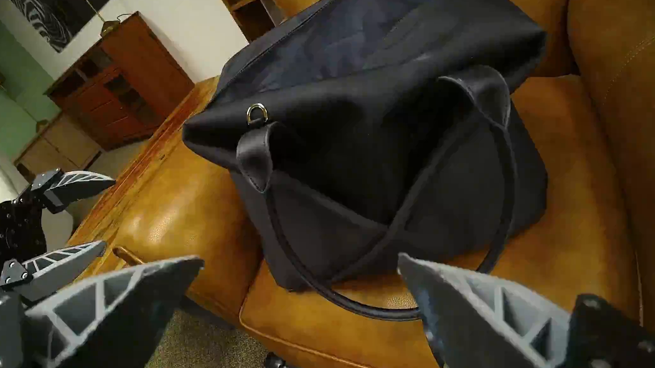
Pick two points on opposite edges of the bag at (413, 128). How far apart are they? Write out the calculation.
Actual size ≈ 38.0 cm
Endpoints: (258, 230), (544, 42)
Size in pixels = √((544 − 258)² + (230 − 42)²) = 342 px
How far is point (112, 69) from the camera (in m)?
2.288
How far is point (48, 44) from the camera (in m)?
2.969
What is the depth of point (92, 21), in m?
2.496
